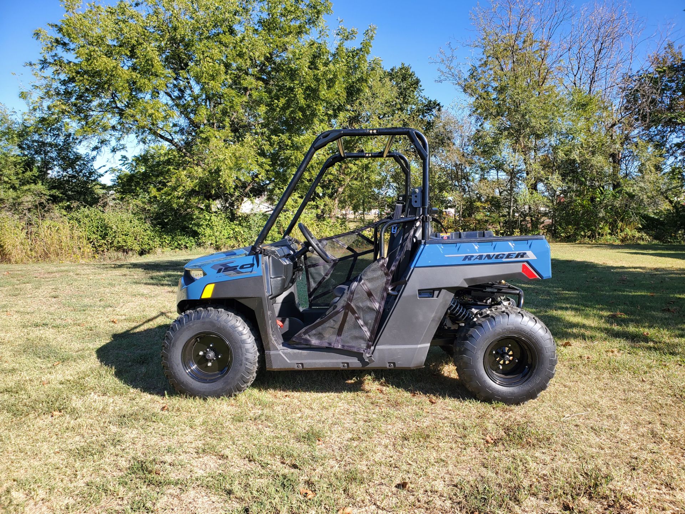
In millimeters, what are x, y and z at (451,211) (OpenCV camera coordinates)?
(4569, -1898, 18969)

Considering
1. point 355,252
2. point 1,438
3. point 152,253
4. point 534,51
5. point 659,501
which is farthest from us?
point 534,51

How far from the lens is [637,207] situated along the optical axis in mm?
17328

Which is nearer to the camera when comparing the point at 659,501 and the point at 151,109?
the point at 659,501

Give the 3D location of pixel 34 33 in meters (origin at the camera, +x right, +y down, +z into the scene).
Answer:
(-11.26, -8.19, 16.50)

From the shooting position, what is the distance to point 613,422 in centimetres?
309

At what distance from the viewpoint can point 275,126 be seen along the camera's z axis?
18062 millimetres

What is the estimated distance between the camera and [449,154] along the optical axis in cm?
1839

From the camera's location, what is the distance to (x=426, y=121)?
22.4m

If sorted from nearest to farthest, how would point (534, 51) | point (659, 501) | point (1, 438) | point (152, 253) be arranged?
point (659, 501)
point (1, 438)
point (152, 253)
point (534, 51)

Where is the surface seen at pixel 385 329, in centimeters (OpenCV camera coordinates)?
(31, 54, 333)

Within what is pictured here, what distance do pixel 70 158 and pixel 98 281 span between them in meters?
12.4

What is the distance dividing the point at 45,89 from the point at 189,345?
18.2 metres

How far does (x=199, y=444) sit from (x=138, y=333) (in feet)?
9.58

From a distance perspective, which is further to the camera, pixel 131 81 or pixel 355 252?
pixel 131 81

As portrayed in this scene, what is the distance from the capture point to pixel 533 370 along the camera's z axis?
3.31 metres

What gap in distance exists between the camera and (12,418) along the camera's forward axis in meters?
3.25

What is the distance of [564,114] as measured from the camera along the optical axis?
17547mm

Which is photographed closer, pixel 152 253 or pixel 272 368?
pixel 272 368

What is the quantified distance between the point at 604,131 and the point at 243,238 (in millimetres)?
15590

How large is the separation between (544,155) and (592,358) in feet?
52.4

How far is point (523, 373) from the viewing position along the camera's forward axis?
3404mm

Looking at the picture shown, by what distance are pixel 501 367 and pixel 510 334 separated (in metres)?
0.31
